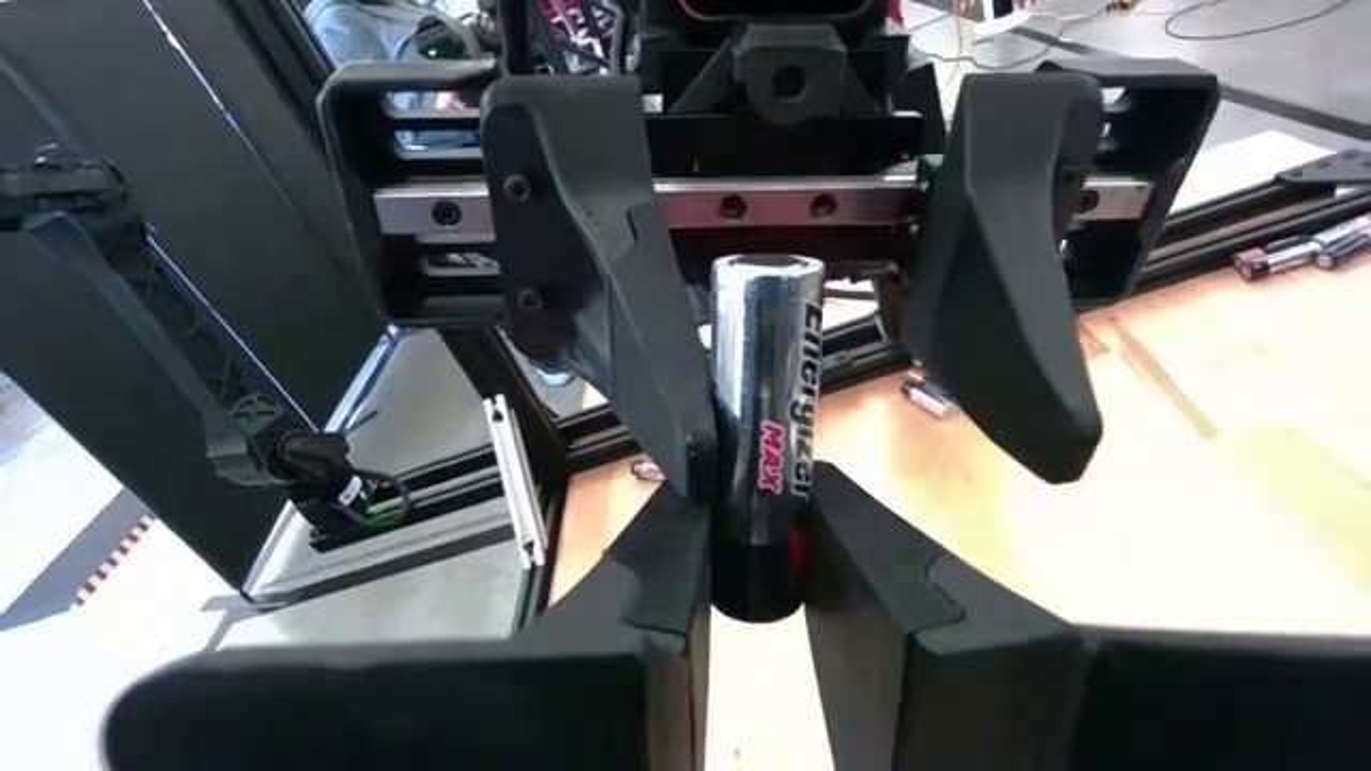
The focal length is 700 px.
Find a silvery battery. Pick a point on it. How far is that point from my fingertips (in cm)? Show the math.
Where the fingertips would meet: pixel (750, 499), depth ≈ 10.9 cm
Silvery battery: pixel (767, 285), depth ≈ 8.1 cm
Forward = object depth − fingertip depth = 8.1 − 10.9 = -2.8 cm
Right of the fingertips ≈ -0.1 cm
Down from the fingertips ≈ -3.0 cm
Straight-line distance = √(forward² + right² + down²) = √((-2.8)² + (-0.1)² + (-3.0)²) = 4.1 cm
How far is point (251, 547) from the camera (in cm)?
233.9
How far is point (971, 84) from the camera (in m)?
0.13
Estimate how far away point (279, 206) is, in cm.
306.2
